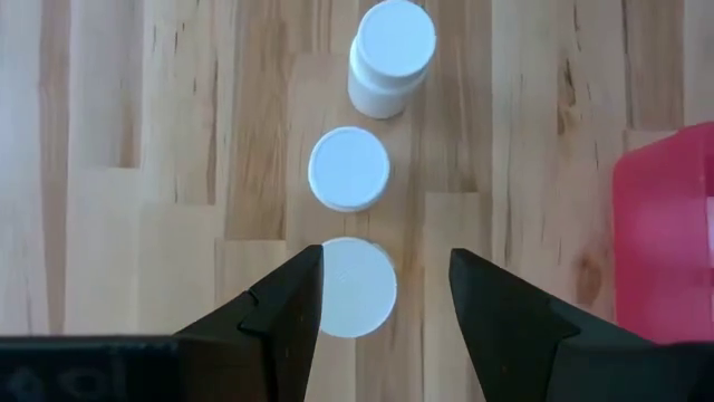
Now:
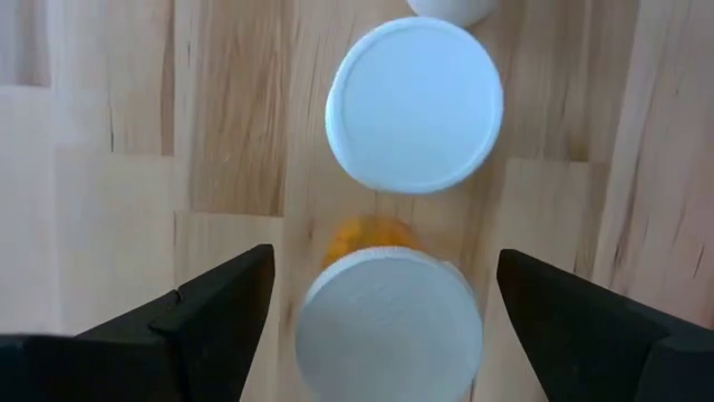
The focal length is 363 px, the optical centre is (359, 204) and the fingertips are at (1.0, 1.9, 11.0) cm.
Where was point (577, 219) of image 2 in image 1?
[476, 228]
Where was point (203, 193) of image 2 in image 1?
[234, 228]
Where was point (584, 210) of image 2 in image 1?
[479, 222]
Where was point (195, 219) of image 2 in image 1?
[229, 245]
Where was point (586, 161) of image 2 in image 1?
[476, 192]
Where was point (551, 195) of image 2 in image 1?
[457, 214]
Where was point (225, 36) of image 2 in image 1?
[247, 129]
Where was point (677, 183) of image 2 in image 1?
[536, 203]
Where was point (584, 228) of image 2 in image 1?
[481, 234]
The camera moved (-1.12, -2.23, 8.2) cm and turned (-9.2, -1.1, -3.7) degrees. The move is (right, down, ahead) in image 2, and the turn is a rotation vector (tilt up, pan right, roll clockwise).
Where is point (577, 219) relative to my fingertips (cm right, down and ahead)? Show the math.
In image 1: (476, 228)
Lens distortion: small
Without the rotation = (476, 228) rotated by (9.2, 1.1, 3.7) degrees = (484, 177)
Disparity in x = 484 − 577 = -93 px
Pixels from centre = 484 − 359 = 125 px
Depth = (focal length × move right − pixels from centre × move ahead) ÷ disparity = (363 × (-1.12) − 125 × 8.2) ÷ (-93) = (-406.56 − 1025) ÷ (-93) = -1431.56 ÷ (-93) = 15.4 cm
Right of the camera = (x − centre x) × depth ÷ focal length = (577 − 359) × 15.4 ÷ 363 = 9.2 cm
Down from the camera = (y − centre y) × depth ÷ focal length = (219 − 204) × 15.4 ÷ 363 = 0.6 cm
From the fingertips = (right, down, depth) − fingertips = (9.2, 0.6, 15.4) − (1.0, 1.9, 11.0) = (8.2, -1.3, 4.4) cm
If I closed now, would that point be between the fingertips? no
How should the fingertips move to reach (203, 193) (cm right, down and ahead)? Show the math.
In image 1: (234, 228)
Lens distortion: small
Without the rotation = (234, 228) rotated by (9.2, 1.1, 3.7) degrees = (242, 162)
Disparity in x = 242 − 203 = 39 px
Pixels from centre = 242 − 359 = -117 px
Depth = (focal length × move right − pixels from centre × move ahead) ÷ disparity = (363 × (-1.12) − (-117) × 8.2) ÷ 39 = (-406.56 − (-959.4)) ÷ 39 = 552.84 ÷ 39 = 14.2 cm
Right of the camera = (x − centre x) × depth ÷ focal length = (203 − 359) × 14.2 ÷ 363 = -6.1 cm
Down from the camera = (y − centre y) × depth ÷ focal length = (193 − 204) × 14.2 ÷ 363 = -0.4 cm
From the fingertips = (right, down, depth) − fingertips = (-6.1, -0.4, 14.2) − (1.0, 1.9, 11.0) = (-7.1, -2.3, 3.2) cm
If I closed now, would that point be between the fingertips? no
